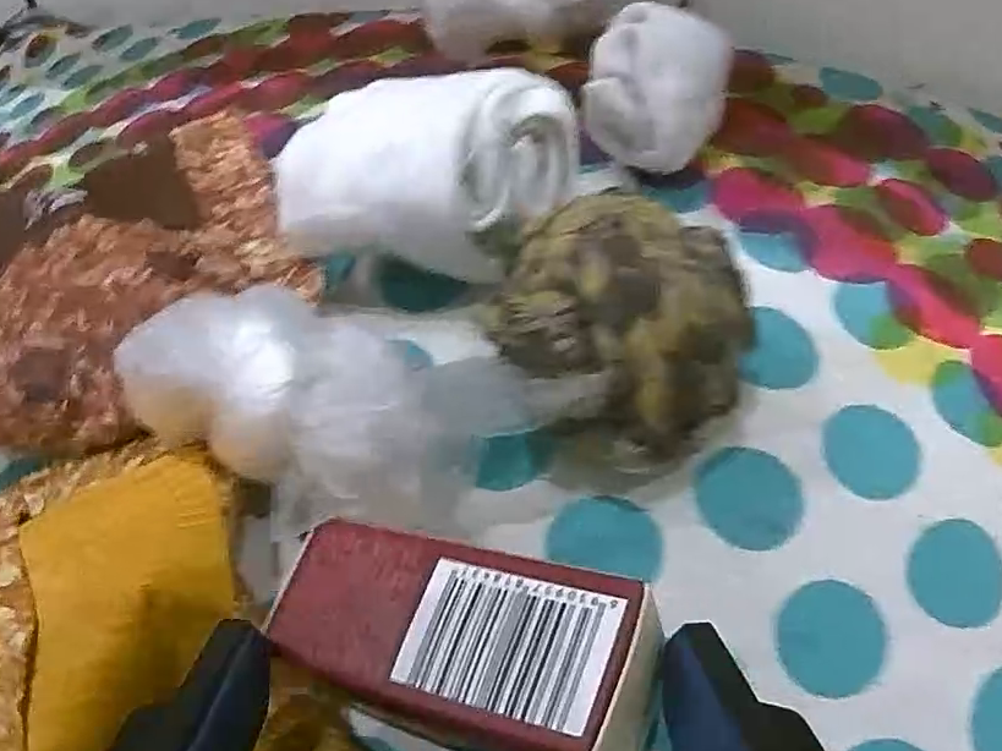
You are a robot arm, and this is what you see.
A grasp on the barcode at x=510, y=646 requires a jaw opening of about 2 centimetres.
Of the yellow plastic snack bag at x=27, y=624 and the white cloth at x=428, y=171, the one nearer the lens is the yellow plastic snack bag.
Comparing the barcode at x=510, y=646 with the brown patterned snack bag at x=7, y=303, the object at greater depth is the brown patterned snack bag.
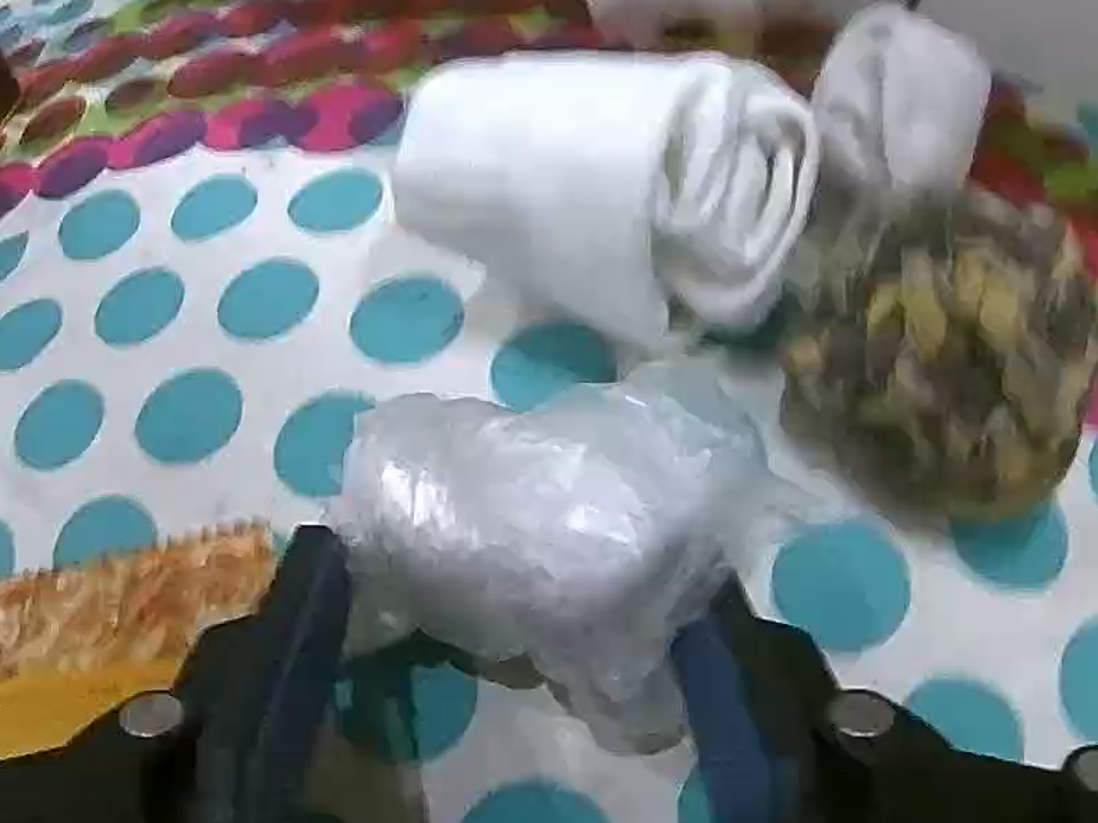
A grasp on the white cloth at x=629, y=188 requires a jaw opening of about 5 centimetres.
